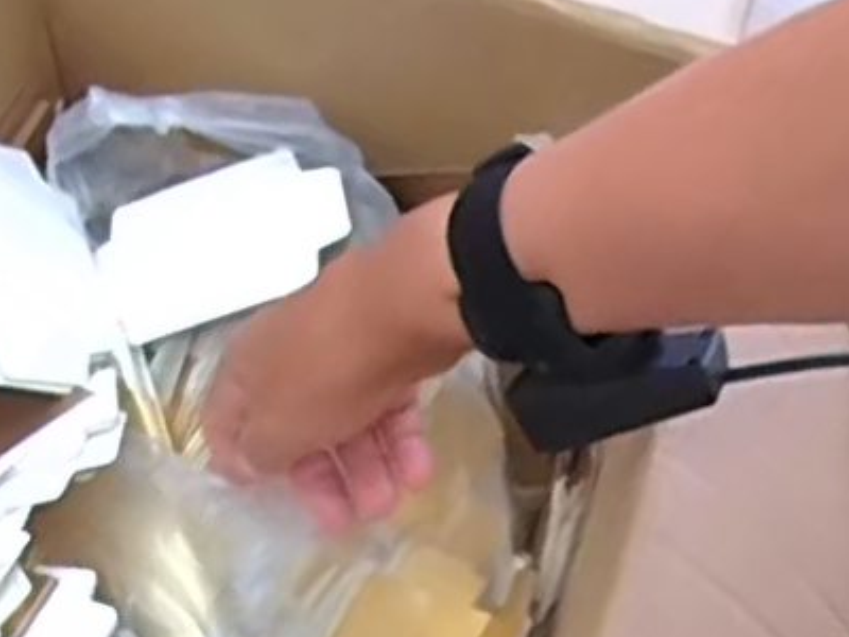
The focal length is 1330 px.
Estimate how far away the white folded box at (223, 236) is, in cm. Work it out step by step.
Endpoints: (103, 284), (345, 198)
True size ≈ 11.9 cm
Size in the image = √((345 − 103)² + (284 − 198)²) = 257 px
Depth = focal length × true size / size in the image = 1330 × 11.9 / 257 = 61.6 cm
